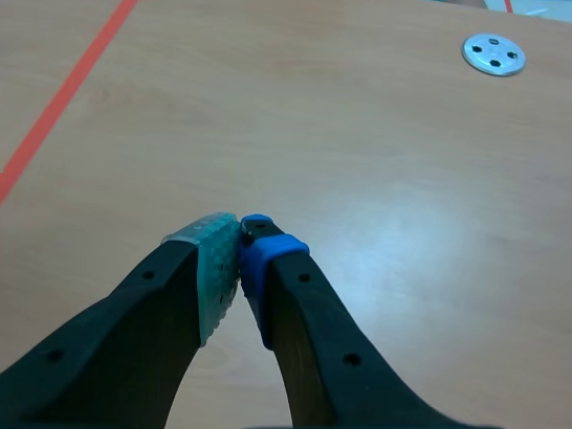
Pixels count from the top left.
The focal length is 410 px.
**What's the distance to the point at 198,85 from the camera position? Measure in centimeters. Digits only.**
46.6

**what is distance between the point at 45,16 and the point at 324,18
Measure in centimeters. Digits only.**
35.8

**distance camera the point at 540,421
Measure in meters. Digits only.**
0.310

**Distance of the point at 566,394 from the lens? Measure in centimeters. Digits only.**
32.1

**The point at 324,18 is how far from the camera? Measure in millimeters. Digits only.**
544

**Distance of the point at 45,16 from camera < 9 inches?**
nope

